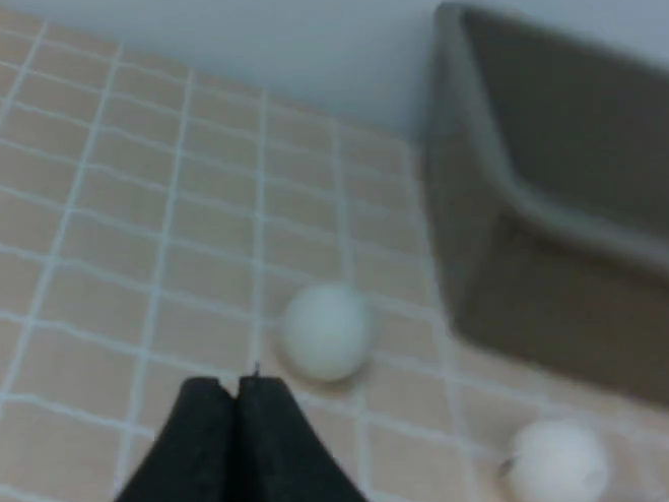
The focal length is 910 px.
[INFO] object width the white table tennis ball near column 326, row 333: 0.037 m
